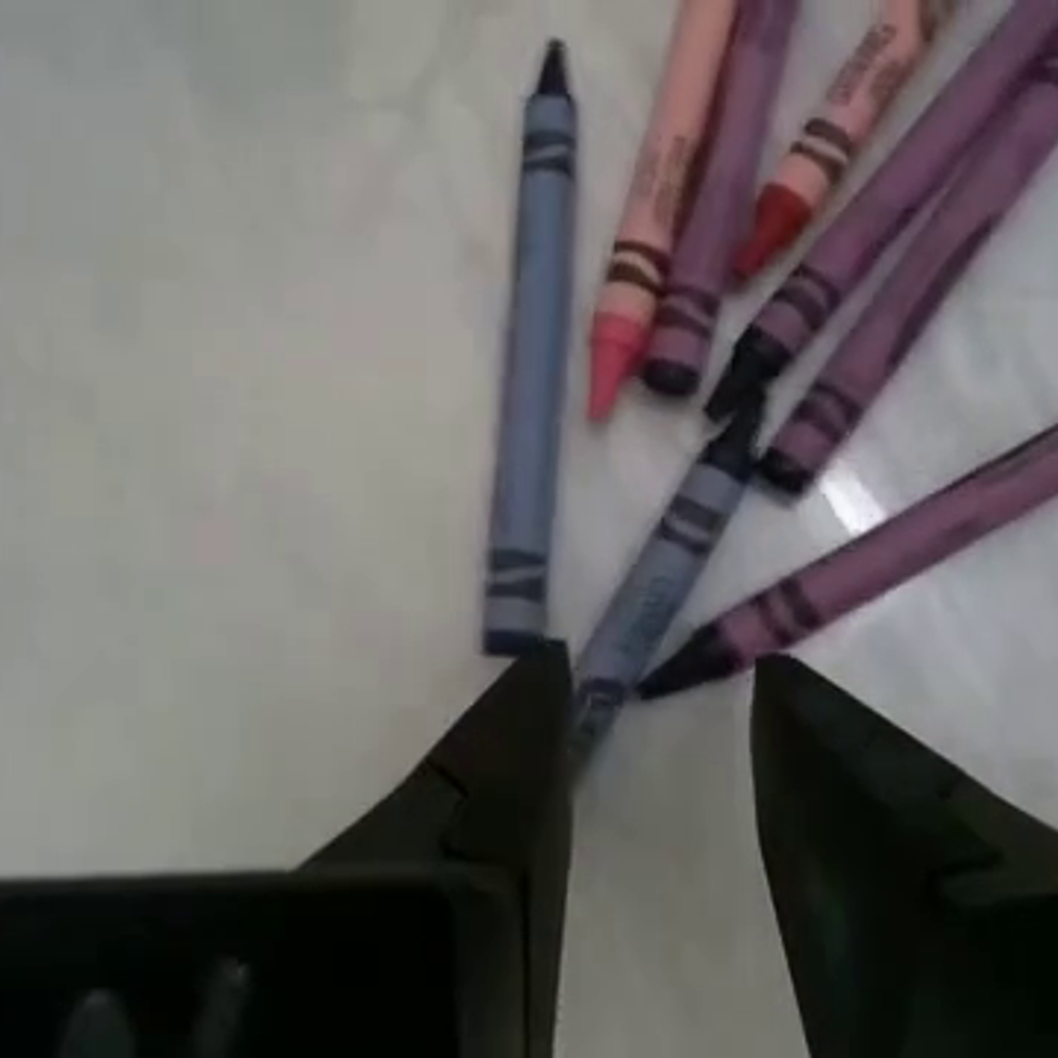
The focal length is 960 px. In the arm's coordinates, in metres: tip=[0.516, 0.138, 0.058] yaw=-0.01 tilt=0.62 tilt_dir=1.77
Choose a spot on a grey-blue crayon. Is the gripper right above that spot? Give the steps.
Grey-blue crayon: at (551, 127)
Where the gripper would land: (675, 707)
Gap right in the image ≈ -0.018 m
Gap up in the image ≈ 0.092 m
Image right, in the arm's axes = (cos(yaw), sin(yaw)) = (cos(-0.01), sin(-0.01)) = (1.000, -0.010)
Image up, in the arm's axes = (-sin(yaw), cos(yaw)) = (0.010, 1.000)
Move = gap right × image right + gap up × image up = -0.018 × (1.000, -0.010) + 0.092 × (0.010, 1.000) = (-0.017, 0.092) m
Target = tip + move = (0.516, 0.138) + (-0.017, 0.092) = (0.499, 0.230) m
Length of the move = √((-0.017)² + 0.092²) = 0.094 m
Lined up (within 0.02 m)? 0.094 ≥ 0.02, so no
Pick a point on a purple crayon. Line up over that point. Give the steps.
Purple crayon: at (733, 145)
Where the gripper would land: (675, 707)
Gap right in the image ≈ 0.011 m
Gap up in the image ≈ 0.087 m
Image right, in the arm's axes = (cos(yaw), sin(yaw)) = (cos(-0.01), sin(-0.01)) = (1.000, -0.010)
Image up, in the arm's axes = (-sin(yaw), cos(yaw)) = (0.010, 1.000)
Move = gap right × image right + gap up × image up = 0.011 × (1.000, -0.010) + 0.087 × (0.010, 1.000) = (0.012, 0.087) m
Target = tip + move = (0.516, 0.138) + (0.012, 0.087) = (0.528, 0.225) m
Length of the move = √(0.012² + 0.087²) = 0.088 m
Lined up to begin with (within 0.02 m)? 0.088 ≥ 0.02, so no
